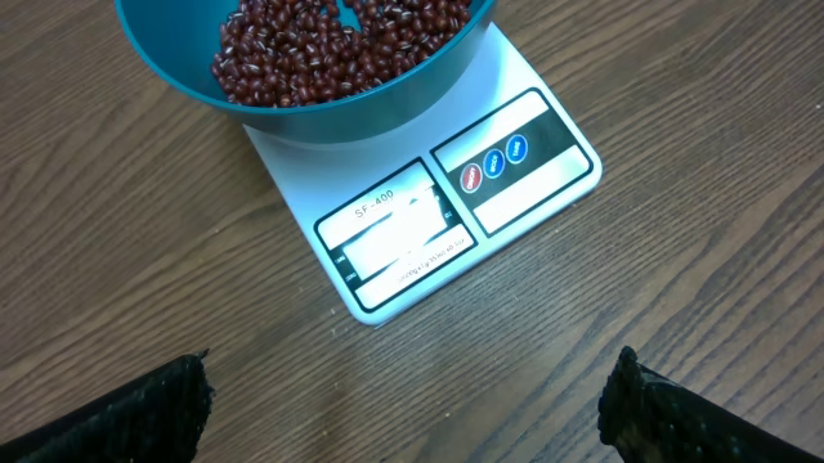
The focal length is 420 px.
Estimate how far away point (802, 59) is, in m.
0.23
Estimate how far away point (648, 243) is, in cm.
21.7
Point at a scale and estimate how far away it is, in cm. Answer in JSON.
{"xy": [416, 198], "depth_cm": 21.7}
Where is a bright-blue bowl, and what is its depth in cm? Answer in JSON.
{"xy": [170, 26], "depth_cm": 19.0}
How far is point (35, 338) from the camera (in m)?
0.24
